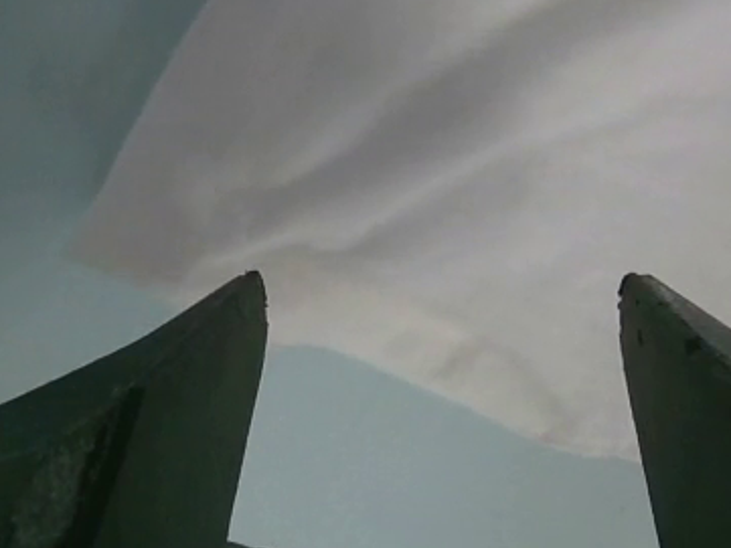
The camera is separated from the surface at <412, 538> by 0.24 metres.
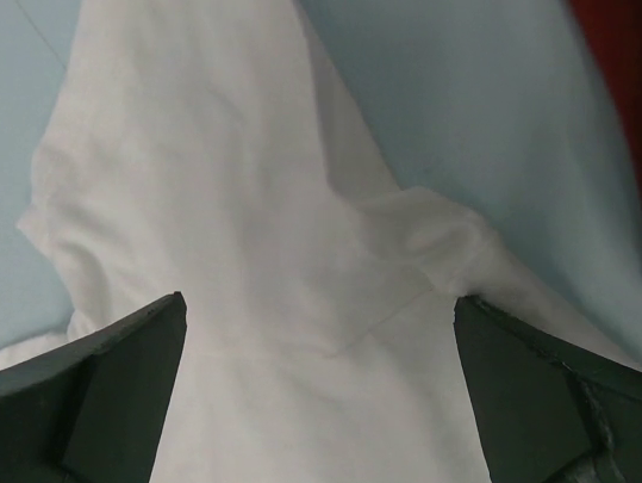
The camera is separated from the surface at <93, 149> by 0.21 metres.
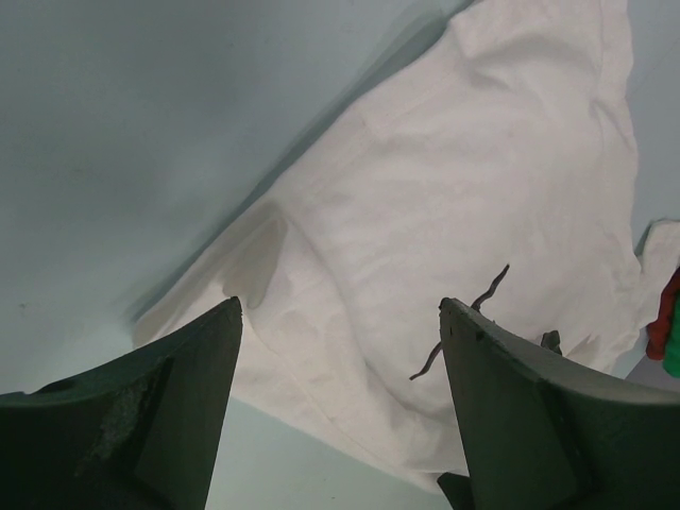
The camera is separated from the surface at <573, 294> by 0.43 metres.
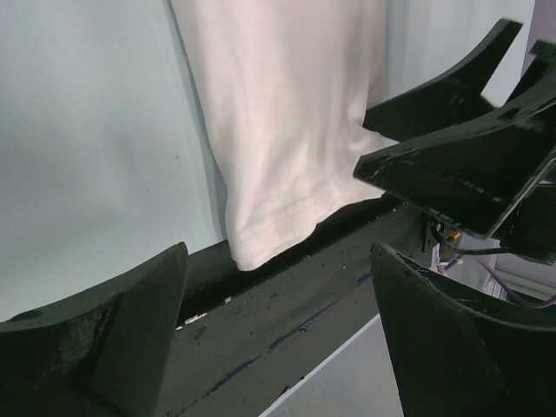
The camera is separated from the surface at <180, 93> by 0.17 metres.
